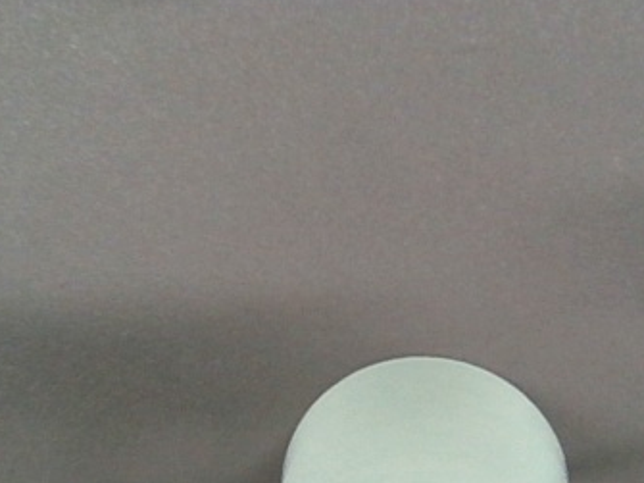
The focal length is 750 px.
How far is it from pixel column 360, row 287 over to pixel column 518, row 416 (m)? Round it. Somewhere around 0.05 m.
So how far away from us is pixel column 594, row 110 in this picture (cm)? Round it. 17 cm.
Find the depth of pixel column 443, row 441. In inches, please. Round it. Somewhere near 6 in.
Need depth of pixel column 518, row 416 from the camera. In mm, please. Somewhere near 166 mm.
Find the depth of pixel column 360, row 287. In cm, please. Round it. About 18 cm.
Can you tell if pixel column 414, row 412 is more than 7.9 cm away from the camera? Yes.
